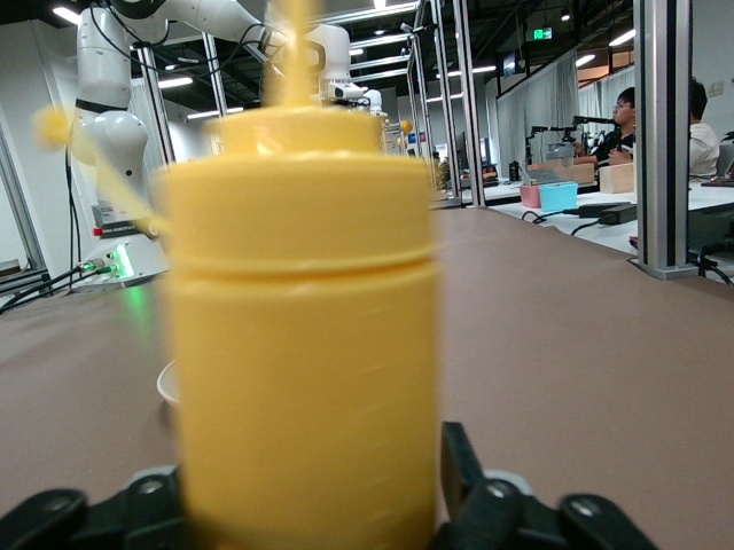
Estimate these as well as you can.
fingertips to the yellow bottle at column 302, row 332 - 9.4 cm
